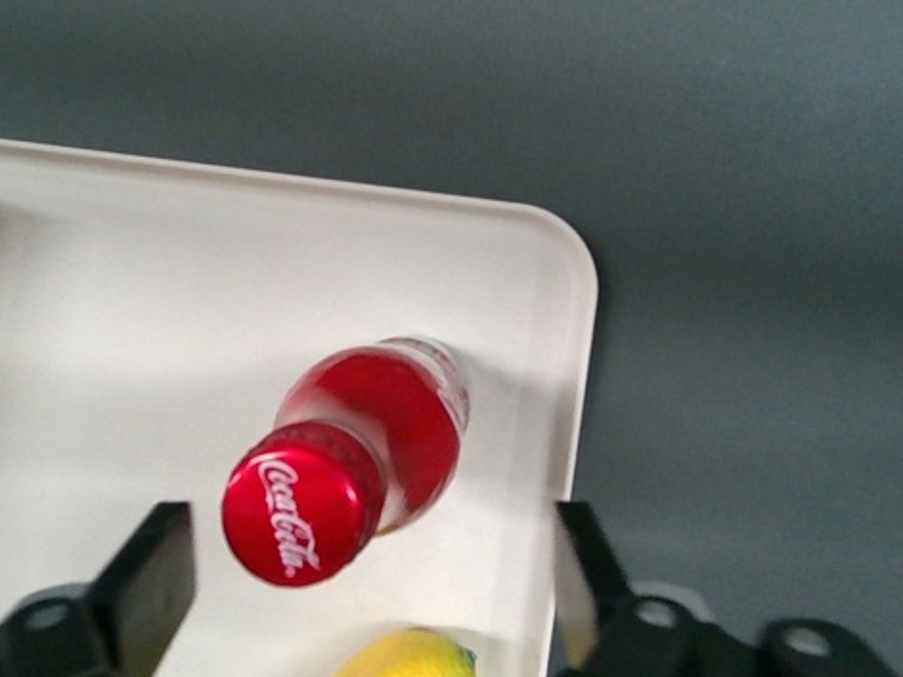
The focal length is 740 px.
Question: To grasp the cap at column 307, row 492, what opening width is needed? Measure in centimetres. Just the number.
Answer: 2.9

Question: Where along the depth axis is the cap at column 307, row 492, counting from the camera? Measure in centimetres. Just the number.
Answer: 12.4

